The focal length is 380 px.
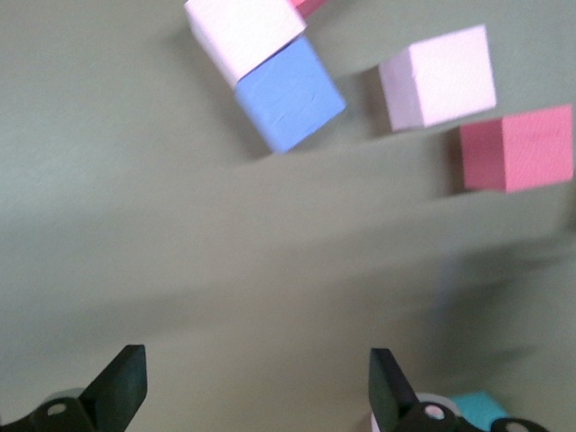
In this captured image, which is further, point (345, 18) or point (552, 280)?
point (552, 280)

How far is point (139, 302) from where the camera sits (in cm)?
34.3

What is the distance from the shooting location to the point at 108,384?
11.8cm

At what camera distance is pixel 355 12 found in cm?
32.9

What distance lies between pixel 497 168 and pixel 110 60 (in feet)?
1.08

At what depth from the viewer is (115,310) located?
1.119 ft

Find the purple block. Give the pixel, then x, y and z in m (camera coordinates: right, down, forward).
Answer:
(289, 95), at (0.001, -0.087, 0.278)

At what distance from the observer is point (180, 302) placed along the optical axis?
13.68 inches

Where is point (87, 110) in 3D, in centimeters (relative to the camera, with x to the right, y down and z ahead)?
(-16.7, -8.8, 31.4)

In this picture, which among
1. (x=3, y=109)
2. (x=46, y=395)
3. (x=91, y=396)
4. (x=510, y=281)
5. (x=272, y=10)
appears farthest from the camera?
(x=510, y=281)

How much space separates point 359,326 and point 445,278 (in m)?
0.10

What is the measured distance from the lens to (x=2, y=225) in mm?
319

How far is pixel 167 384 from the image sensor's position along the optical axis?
0.36 meters

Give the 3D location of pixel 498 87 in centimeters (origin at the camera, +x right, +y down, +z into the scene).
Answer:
(19.5, -11.9, 35.6)

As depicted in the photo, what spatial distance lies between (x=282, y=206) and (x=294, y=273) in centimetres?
6.5

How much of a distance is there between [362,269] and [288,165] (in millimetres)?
123

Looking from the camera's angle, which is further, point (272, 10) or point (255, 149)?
point (255, 149)

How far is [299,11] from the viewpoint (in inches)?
11.34
